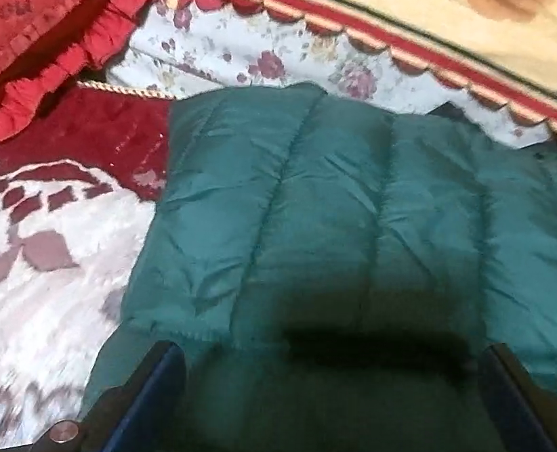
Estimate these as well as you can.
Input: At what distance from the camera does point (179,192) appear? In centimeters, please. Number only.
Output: 18
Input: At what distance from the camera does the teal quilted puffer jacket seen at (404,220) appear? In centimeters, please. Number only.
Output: 17
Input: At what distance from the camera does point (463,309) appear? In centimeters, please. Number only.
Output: 14
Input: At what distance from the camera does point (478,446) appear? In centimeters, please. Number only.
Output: 11
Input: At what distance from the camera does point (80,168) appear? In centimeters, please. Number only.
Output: 30
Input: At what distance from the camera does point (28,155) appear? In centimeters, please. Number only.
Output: 31
